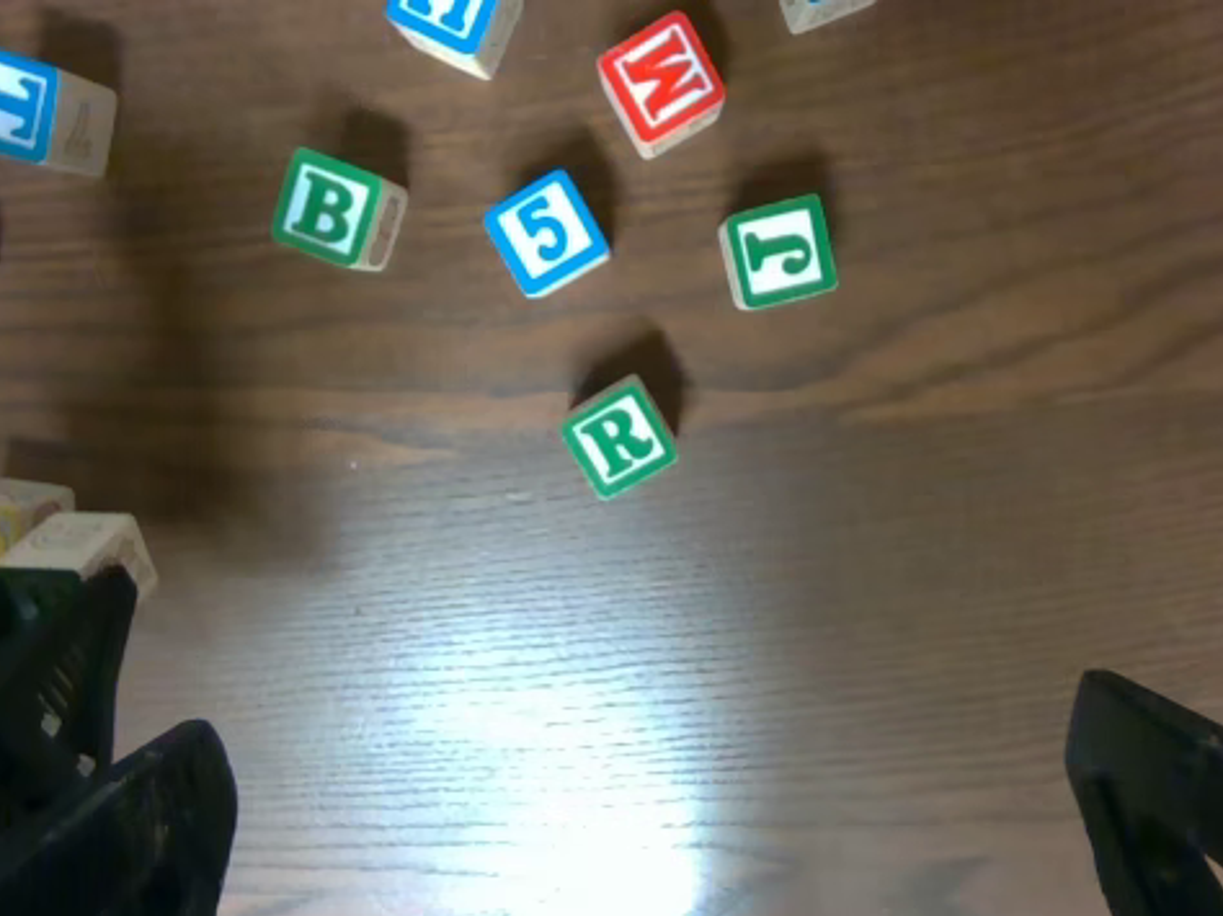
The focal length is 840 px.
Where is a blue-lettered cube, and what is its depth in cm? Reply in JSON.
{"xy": [540, 223], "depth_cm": 26.3}
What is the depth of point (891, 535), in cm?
31.1
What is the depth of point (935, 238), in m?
0.290
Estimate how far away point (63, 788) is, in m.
0.217
